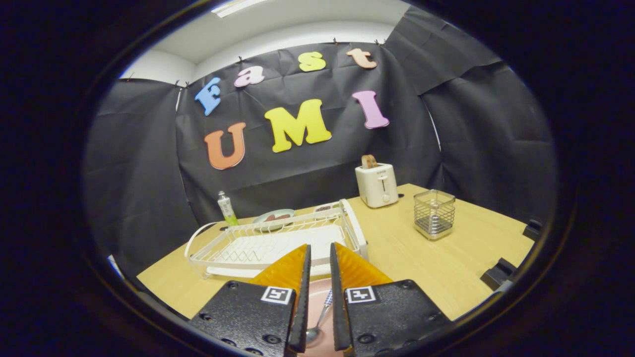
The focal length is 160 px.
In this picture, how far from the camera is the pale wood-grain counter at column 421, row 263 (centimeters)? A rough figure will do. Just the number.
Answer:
22
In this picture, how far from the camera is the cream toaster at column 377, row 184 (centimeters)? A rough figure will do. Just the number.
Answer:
55
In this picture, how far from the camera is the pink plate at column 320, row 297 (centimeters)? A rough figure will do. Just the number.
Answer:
19
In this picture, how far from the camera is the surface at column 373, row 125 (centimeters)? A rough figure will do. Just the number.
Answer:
86
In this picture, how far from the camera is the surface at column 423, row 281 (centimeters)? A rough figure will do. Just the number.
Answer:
17
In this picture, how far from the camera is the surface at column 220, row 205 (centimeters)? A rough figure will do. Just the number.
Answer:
61
